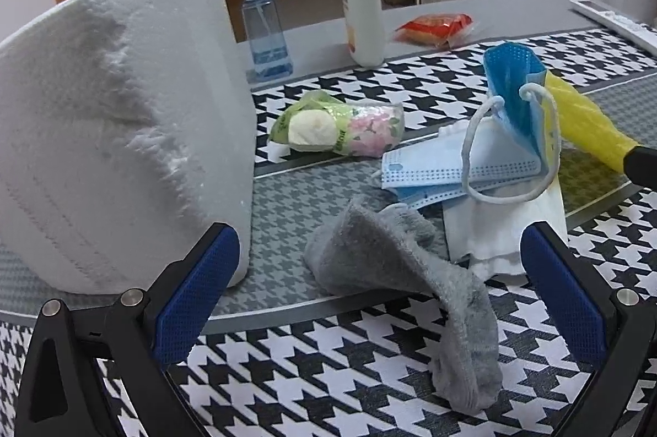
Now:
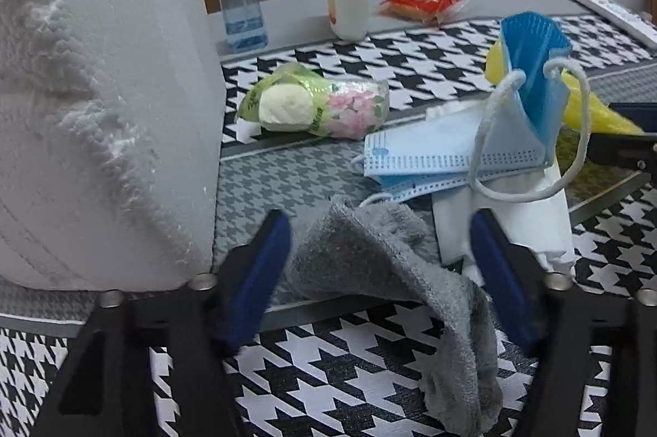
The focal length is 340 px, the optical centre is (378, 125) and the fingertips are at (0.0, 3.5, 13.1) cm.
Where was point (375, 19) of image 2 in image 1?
[391, 45]
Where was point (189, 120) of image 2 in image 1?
[228, 143]
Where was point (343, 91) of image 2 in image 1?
[363, 114]
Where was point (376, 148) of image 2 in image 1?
[392, 164]
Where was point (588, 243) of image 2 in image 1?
[586, 243]
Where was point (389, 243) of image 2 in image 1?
[400, 239]
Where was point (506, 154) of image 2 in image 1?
[508, 166]
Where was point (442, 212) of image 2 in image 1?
[451, 217]
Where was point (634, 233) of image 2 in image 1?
[631, 233]
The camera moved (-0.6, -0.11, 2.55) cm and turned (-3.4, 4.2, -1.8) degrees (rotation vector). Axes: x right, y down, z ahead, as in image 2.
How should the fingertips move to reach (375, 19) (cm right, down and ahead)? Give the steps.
In image 1: (391, 45)
Lens distortion: small
Corrected for the turn = (391, 45) rotated by (3.4, -4.2, 1.8) degrees = (369, 23)
Disparity in x = 369 - 375 = -6 px, too small to triangulate
Depth ~ 35.3 cm
Right of the camera ~ -0.4 cm
Down from the camera ~ -11.4 cm
Offset = (right, down, depth) - fingertips = (-0.4, -11.4, 35.3) - (0.0, 3.5, 13.1) = (-0.4, -14.9, 22.2) cm
Between the fingers? no
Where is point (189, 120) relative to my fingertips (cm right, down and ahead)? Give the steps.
In image 1: (228, 143)
Lens distortion: too large to triangulate
Depth ~ 15.5 cm
Right of the camera ~ -9.7 cm
Down from the camera ~ -0.2 cm
Offset = (right, down, depth) - fingertips = (-9.7, -0.2, 15.5) - (0.0, 3.5, 13.1) = (-9.7, -3.7, 2.4) cm
Between the fingers? no
